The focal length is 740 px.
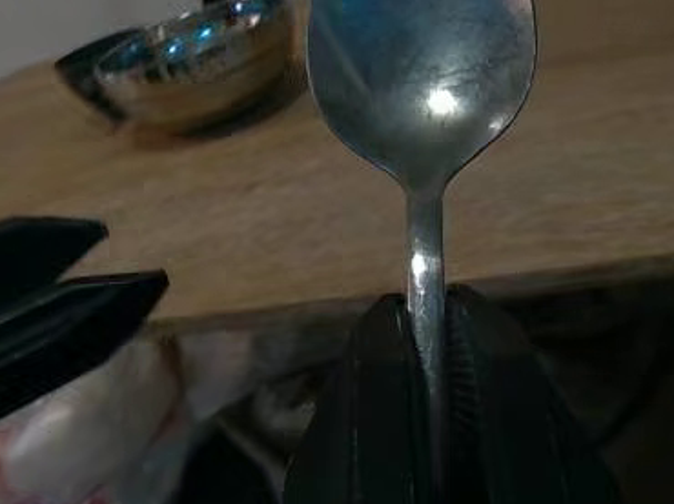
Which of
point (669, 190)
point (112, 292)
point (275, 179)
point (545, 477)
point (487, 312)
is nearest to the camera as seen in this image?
point (545, 477)

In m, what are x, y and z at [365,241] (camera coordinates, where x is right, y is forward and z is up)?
(0.014, 0.354, 0.005)

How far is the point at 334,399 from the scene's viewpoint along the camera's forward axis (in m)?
0.082

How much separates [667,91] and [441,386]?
13.25 inches

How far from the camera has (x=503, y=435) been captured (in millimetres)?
74

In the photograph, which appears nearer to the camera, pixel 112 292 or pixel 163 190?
pixel 112 292

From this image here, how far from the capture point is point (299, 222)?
0.396m

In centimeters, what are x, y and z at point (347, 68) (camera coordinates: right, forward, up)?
(0.2, 12.5, 3.1)

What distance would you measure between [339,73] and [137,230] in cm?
35.1

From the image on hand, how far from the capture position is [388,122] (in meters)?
0.122

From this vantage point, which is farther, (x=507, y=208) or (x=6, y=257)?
(x=507, y=208)

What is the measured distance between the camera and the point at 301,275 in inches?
13.70

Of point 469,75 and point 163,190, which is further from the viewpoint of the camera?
point 163,190

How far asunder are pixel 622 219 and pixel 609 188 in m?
0.026

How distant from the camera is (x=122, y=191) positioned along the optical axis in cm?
51.5

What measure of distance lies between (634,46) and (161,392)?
24.87 inches

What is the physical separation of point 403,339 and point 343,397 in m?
0.013

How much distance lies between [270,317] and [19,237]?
0.426 ft

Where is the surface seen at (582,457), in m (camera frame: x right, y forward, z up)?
(0.024, 0.073, -0.020)

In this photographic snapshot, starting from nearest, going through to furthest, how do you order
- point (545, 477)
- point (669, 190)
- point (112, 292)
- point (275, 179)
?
1. point (545, 477)
2. point (112, 292)
3. point (669, 190)
4. point (275, 179)

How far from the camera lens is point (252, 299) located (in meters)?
0.346

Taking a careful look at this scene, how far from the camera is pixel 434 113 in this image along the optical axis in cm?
12.0

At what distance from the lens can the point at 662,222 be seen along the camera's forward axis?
0.938 ft
